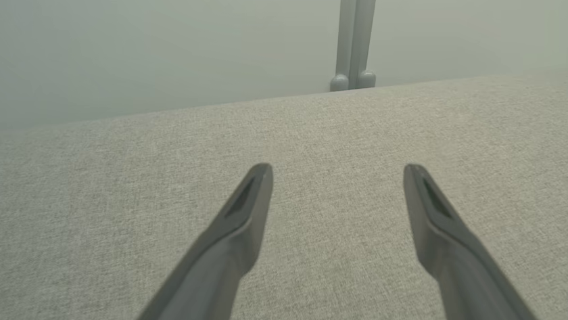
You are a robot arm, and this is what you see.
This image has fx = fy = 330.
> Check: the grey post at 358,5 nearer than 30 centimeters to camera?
No.
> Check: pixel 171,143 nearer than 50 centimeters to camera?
Yes.
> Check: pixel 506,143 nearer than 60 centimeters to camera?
Yes.
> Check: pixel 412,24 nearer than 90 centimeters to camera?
Yes.
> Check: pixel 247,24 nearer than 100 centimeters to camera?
Yes.
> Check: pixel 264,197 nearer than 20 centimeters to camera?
Yes.
